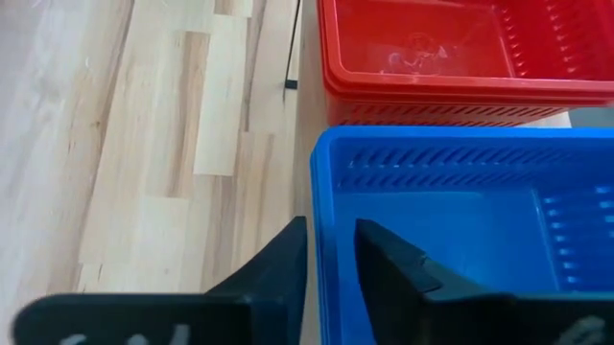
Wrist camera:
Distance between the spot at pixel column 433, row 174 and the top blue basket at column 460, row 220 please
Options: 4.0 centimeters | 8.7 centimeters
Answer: 4.0 centimeters
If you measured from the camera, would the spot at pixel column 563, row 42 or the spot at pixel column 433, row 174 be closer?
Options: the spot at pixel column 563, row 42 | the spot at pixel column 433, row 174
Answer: the spot at pixel column 433, row 174
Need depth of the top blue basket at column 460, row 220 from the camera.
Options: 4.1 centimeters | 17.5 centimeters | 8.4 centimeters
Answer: 17.5 centimeters
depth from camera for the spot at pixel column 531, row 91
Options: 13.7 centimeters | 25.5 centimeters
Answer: 13.7 centimeters
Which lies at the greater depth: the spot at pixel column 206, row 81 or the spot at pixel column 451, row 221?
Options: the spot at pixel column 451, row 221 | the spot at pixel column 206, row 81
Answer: the spot at pixel column 206, row 81
